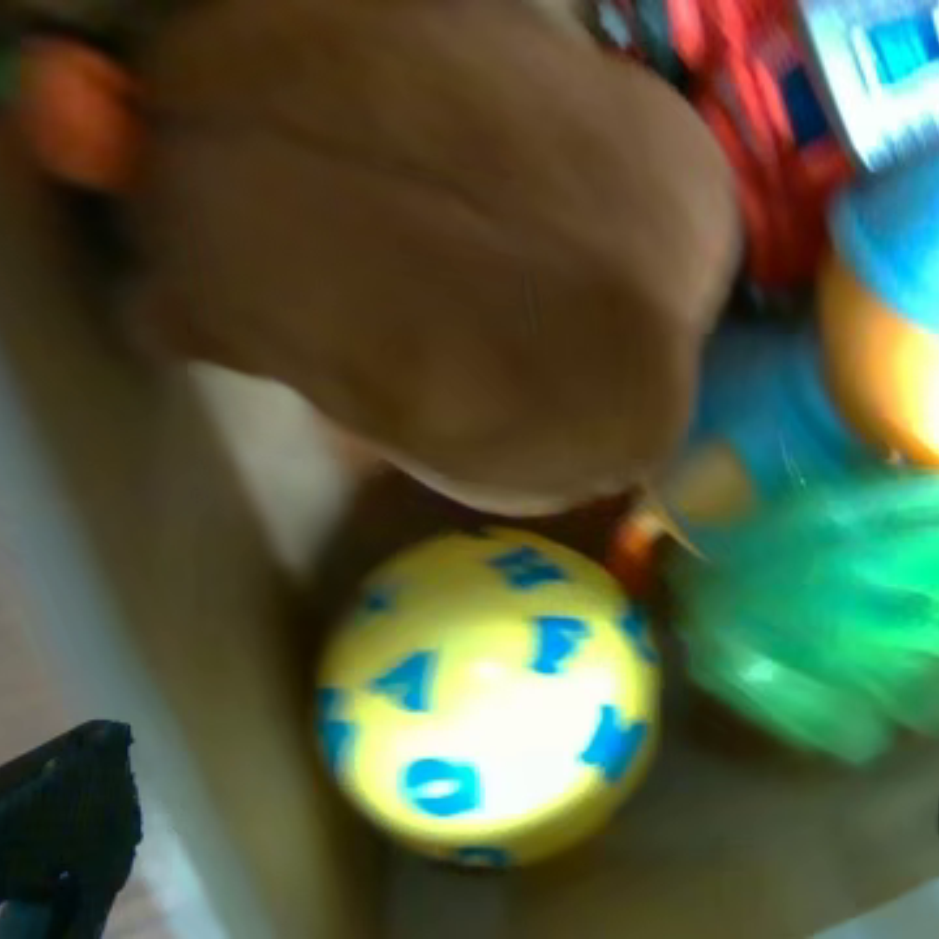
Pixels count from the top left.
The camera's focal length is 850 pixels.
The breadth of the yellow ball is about 6.0 centimetres.
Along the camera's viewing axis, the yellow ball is 14.7 centimetres out.
